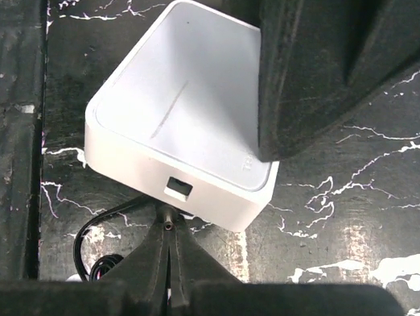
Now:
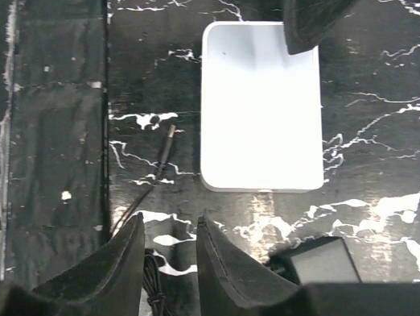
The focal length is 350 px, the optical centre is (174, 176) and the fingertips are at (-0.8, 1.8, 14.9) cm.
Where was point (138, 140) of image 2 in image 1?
[78, 181]
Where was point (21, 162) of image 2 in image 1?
out of view
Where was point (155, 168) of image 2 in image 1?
[98, 219]
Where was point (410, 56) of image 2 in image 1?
[411, 83]
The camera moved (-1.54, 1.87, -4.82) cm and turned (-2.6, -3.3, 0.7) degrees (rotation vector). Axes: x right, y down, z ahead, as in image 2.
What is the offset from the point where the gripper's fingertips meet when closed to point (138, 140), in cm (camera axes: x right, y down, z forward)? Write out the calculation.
Same point in image 1: (78, 181)
Lens distortion: small
Corrected for the turn = (78, 181) rotated by (2.6, 3.3, -0.7) degrees = (99, 166)
Shift in x = 99 - 138 = -39 px
Pixels from centre = 99 - 174 = -75 px
Depth = (focal length × move right - pixels from centre × move ahead) / shift = (350 × (-1.54) - (-75) × (-4.82)) / (-39) = (-539 - 361.5) / (-39) = -900.5 / (-39) = 23.1 cm
Right of the camera = (x - centre x) × depth / focal length = (138 - 174) × 23.1 / 350 = -2.4 cm
Down from the camera = (y - centre y) × depth / focal length = (140 - 176) × 23.1 / 350 = -2.4 cm
From the fingertips = (right, down, depth) - fingertips = (-2.4, -2.4, 23.1) - (-0.8, 1.8, 14.9) = (-1.6, -4.2, 8.2) cm
Is that point where the fingertips would close? no
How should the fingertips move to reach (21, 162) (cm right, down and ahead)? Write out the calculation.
Same point in image 1: out of view, so can't triangulate
Depth by eye ≈ 23.1 cm
Right of the camera = (x - centre x) × depth / focal length = (21 - 174) × 23.1 / 350 = -10.1 cm
Down from the camera = (y - centre y) × depth / focal length = (162 - 176) × 23.1 / 350 = -0.9 cm
From the fingertips = (right, down, depth) - fingertips = (-10.1, -0.9, 23.1) - (-0.8, 1.8, 14.9) = (-9.3, -2.7, 8.2) cm
Is that point where the fingertips would close? no
